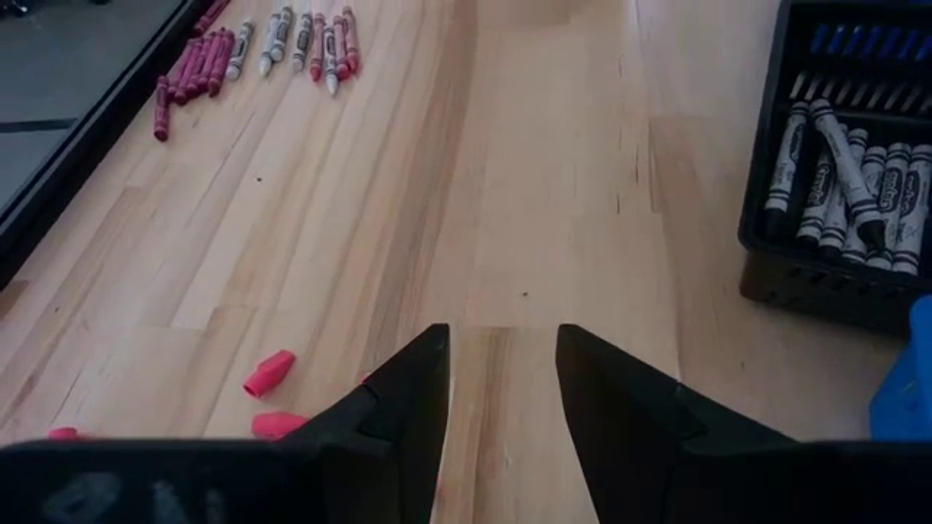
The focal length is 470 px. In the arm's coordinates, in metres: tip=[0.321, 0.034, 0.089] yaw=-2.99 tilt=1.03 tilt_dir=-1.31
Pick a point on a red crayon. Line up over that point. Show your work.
Red crayon: at (160, 133)
Where the gripper would land: (539, 463)
Gap right in the image ≈ -0.254 m
Gap up in the image ≈ 0.238 m
Image right, in the arm's axes = (cos(yaw), sin(yaw)) = (cos(-2.99), sin(-2.99)) = (-0.989, -0.151)
Image up, in the arm's axes = (-sin(yaw), cos(yaw)) = (0.151, -0.989)
Move = gap right · image right + gap up · image up = -0.254 · (-0.989, -0.151) + 0.238 · (0.151, -0.989) = (0.287, -0.197) m
New position = tip + move = (0.321, 0.034) + (0.287, -0.197) = (0.608, -0.163) m
Distance to move = √(0.287² + (-0.197)²) = 0.348 m
Lined up to begin with (within 0.02 m)? 0.348 ≥ 0.02, so no
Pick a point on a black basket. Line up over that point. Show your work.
Black basket: at (878, 31)
Where the gripper would land: (539, 463)
Gap right in the image ≈ 0.177 m
Gap up in the image ≈ 0.167 m
Image right, in the arm's axes = (cos(yaw), sin(yaw)) = (cos(-2.99), sin(-2.99)) = (-0.989, -0.151)
Image up, in the arm's axes = (-sin(yaw), cos(yaw)) = (0.151, -0.989)
Move = gap right · image right + gap up · image up = 0.177 · (-0.989, -0.151) + 0.167 · (0.151, -0.989) = (-0.150, -0.192) m
New position = tip + move = (0.321, 0.034) + (-0.150, -0.192) = (0.171, -0.158) m
Distance to move = √((-0.150)² + (-0.192)²) = 0.244 m
Lined up to begin with (within 0.02 m)? 0.244 ≥ 0.02, so no
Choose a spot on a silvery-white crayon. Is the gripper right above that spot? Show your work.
Silvery-white crayon: at (862, 203)
Where the gripper would land: (539, 463)
Gap right in the image ≈ 0.147 m
Gap up in the image ≈ 0.090 m
Image right, in the arm's axes = (cos(yaw), sin(yaw)) = (cos(-2.99), sin(-2.99)) = (-0.989, -0.151)
Image up, in the arm's axes = (-sin(yaw), cos(yaw)) = (0.151, -0.989)
Move = gap right · image right + gap up · image up = 0.147 · (-0.989, -0.151) + 0.090 · (0.151, -0.989) = (-0.132, -0.111) m
New position = tip + move = (0.321, 0.034) + (-0.132, -0.111) = (0.189, -0.077) m
Distance to move = √((-0.132)² + (-0.111)²) = 0.172 m
Lined up (within 0.02 m)? 0.172 ≥ 0.02, so no
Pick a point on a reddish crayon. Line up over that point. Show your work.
Reddish crayon: at (351, 24)
Where the gripper would land: (539, 463)
Gap right in the image ≈ -0.121 m
Gap up in the image ≈ 0.348 m
Image right, in the arm's axes = (cos(yaw), sin(yaw)) = (cos(-2.99), sin(-2.99)) = (-0.989, -0.151)
Image up, in the arm's axes = (-sin(yaw), cos(yaw)) = (0.151, -0.989)
Move = gap right · image right + gap up · image up = -0.121 · (-0.989, -0.151) + 0.348 · (0.151, -0.989) = (0.172, -0.326) m
New position = tip + move = (0.321, 0.034) + (0.172, -0.326) = (0.493, -0.292) m
Distance to move = √(0.172² + (-0.326)²) = 0.369 m
Lined up to begin with (within 0.02 m)? 0.369 ≥ 0.02, so no
